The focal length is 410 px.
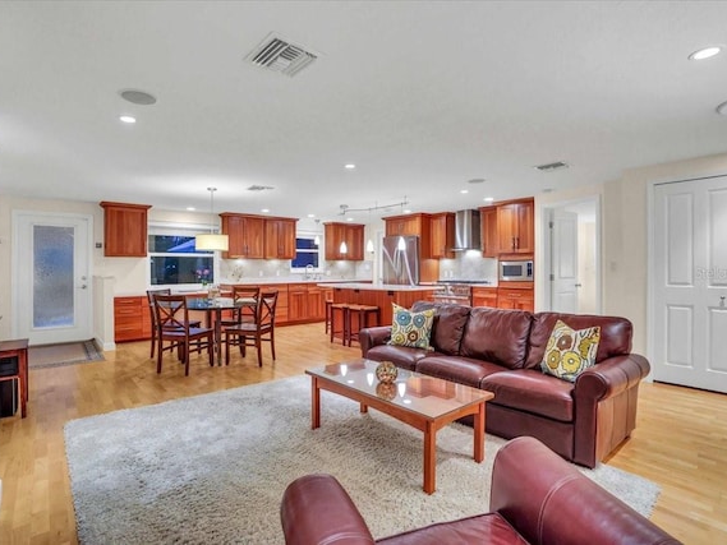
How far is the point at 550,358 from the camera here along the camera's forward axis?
3.06 meters

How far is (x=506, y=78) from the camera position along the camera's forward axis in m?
2.47

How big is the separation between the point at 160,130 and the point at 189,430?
240 cm

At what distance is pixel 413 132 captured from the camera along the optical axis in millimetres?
3399

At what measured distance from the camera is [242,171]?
4.67m

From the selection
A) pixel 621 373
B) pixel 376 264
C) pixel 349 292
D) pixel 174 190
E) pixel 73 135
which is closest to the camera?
pixel 621 373

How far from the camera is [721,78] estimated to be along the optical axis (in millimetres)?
2516

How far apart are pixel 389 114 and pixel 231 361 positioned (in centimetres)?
378

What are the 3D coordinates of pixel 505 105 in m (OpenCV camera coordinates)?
(0.98, -1.16, 2.87)

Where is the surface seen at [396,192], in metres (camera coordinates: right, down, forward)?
(0.48, -1.18, 6.01)

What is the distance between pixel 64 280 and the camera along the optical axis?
6.41 meters

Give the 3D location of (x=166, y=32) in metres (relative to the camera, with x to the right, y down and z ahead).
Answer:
(-0.96, -1.17, 1.95)

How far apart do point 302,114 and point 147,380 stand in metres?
3.36

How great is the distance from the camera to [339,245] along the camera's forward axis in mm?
10087

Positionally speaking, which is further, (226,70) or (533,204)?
(533,204)

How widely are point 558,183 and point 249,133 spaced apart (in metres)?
4.15

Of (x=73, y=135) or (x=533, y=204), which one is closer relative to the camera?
(x=73, y=135)

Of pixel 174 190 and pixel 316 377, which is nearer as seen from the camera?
pixel 316 377

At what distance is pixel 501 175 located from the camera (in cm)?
502

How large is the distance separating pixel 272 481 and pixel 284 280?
6904 millimetres

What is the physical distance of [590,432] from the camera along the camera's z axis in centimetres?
254

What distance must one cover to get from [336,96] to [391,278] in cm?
616

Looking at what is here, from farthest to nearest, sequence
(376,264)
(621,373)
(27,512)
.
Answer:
(376,264) > (621,373) > (27,512)
